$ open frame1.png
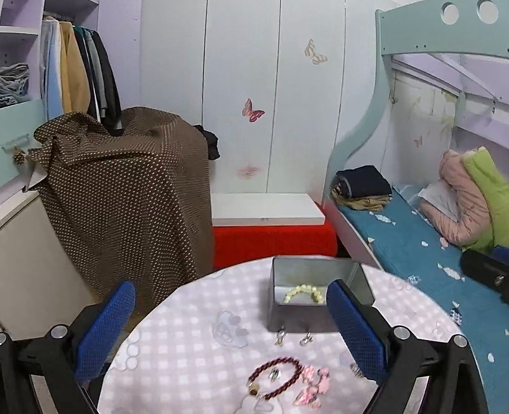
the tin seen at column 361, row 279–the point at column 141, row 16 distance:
148 cm.
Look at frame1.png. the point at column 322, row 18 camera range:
104 cm.
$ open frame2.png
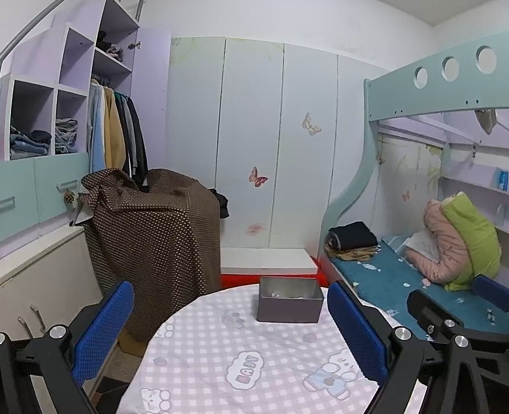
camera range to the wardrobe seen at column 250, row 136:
153 cm.
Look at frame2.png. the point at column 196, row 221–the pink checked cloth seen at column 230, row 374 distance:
63 cm.
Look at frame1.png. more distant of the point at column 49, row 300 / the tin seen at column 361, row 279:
The point at column 49, row 300.
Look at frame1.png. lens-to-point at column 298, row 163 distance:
143 cm.
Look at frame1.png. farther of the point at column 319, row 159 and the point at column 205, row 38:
The point at column 319, row 159.
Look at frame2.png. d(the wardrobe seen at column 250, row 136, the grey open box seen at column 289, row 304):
124 cm.
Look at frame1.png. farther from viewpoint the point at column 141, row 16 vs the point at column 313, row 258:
The point at column 141, row 16.
